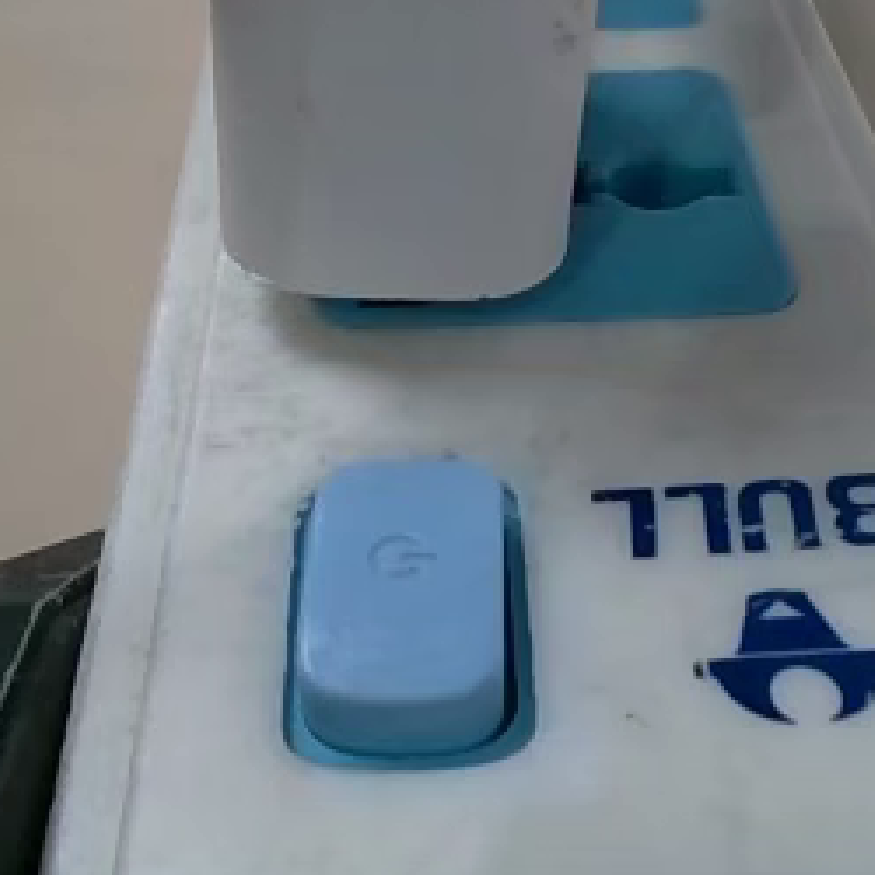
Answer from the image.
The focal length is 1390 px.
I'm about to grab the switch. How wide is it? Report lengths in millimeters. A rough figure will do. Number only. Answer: 11
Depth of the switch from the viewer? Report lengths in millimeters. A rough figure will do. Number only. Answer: 69
